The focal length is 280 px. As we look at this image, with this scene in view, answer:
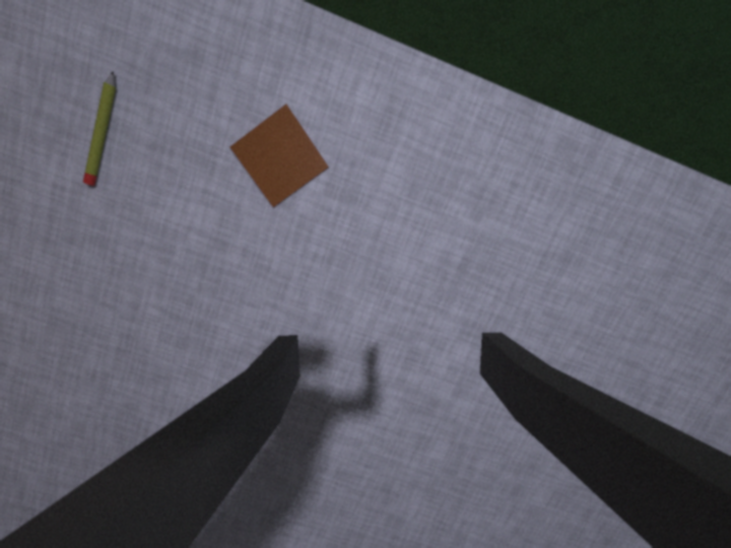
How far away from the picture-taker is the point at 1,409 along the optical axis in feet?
1.274

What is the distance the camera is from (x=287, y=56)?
0.316 m

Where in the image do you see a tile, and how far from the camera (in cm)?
(279, 155), 33.0 cm

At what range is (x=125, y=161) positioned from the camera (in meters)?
0.334

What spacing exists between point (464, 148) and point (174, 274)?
39.9cm

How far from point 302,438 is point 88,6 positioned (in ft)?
1.916

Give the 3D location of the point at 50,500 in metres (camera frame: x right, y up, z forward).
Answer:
(-0.473, -0.341, 0.415)

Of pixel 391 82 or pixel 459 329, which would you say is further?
pixel 459 329

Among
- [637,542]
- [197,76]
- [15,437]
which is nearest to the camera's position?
[197,76]

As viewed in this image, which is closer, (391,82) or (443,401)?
(391,82)

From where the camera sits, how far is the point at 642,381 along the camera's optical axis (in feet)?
1.277

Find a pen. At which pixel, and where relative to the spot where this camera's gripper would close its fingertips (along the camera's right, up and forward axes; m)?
(100, 130), offset (-0.317, 0.201, 0.196)

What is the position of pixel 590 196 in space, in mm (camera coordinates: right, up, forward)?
(281, 97, 345)

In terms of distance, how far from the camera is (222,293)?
0.362 m

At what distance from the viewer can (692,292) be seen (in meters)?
0.368

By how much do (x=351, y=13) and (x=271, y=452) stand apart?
42.70 inches

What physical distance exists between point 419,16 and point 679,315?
847 millimetres

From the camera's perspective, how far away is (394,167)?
0.337 m

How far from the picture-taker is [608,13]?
53.9 cm
